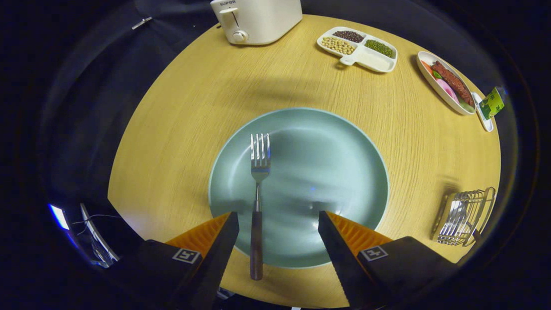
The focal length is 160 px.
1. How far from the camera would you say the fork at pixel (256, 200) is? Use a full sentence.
Seen from the camera, the fork at pixel (256, 200) lies at a depth of 18 cm.
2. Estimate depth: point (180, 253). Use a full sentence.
Point (180, 253) has a depth from the camera of 6 cm.
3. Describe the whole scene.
A wooden table is seen from above, with a fork lying on a large round plate between two gripper fingers. Around the plate are a toaster, a divided dish of beans or grains, an oval dish of food and a metal wire holder. The area around the table is dark.
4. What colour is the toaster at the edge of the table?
The toaster is cream-white.
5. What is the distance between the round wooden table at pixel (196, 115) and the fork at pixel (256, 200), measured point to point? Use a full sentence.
The distance of the round wooden table at pixel (196, 115) from the fork at pixel (256, 200) is about 18 cm.
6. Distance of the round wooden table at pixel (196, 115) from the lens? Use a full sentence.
Measured from the camera, the round wooden table at pixel (196, 115) is 24 cm away.
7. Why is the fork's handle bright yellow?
It isn't yellow; the handle is dark brown.
